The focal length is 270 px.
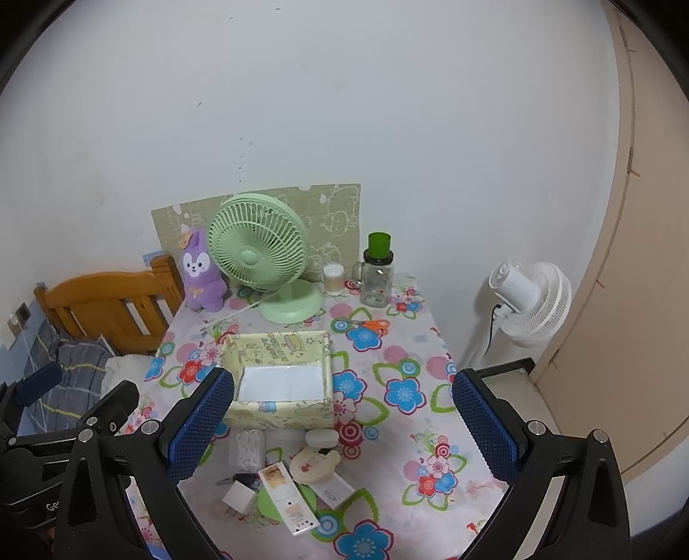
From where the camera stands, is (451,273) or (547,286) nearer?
(547,286)

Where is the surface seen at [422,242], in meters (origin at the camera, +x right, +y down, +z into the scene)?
(0.234, -0.154, 0.747)

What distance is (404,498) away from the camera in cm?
31.4

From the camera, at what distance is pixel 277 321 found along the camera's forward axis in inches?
25.43

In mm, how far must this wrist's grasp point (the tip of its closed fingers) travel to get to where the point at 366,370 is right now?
415

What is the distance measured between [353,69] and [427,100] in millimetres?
195

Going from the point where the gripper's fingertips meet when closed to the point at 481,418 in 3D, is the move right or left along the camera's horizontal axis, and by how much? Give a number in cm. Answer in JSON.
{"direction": "right", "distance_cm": 5.0}

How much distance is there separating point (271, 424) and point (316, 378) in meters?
0.136

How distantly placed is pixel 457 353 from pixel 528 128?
0.942m

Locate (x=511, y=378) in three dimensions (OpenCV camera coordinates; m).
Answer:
(0.979, 0.482, 1.257)

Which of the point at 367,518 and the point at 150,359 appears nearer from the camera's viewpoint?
the point at 367,518

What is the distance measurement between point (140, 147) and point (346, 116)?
553 mm

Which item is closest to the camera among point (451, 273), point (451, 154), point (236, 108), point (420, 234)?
point (236, 108)

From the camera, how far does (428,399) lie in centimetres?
46.1

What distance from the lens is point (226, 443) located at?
38.7 centimetres

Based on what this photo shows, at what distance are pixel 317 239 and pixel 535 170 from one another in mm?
732

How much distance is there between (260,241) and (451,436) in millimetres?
490

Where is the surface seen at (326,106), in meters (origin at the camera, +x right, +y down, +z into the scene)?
(-0.037, -0.438, 0.502)

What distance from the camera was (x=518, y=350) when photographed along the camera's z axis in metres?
1.191

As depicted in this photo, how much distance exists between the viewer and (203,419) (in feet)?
0.261

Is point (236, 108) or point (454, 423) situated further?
point (236, 108)

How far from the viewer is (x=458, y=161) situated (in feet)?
1.978

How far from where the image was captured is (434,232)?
730mm

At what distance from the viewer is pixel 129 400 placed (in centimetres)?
10.6

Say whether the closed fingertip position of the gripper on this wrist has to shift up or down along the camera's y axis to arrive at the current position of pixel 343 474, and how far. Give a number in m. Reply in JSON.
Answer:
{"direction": "down", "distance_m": 0.248}

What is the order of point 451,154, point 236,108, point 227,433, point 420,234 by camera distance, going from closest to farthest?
point 227,433 < point 236,108 < point 451,154 < point 420,234

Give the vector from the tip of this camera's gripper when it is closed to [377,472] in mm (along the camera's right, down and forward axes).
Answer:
(54, 247, 225)
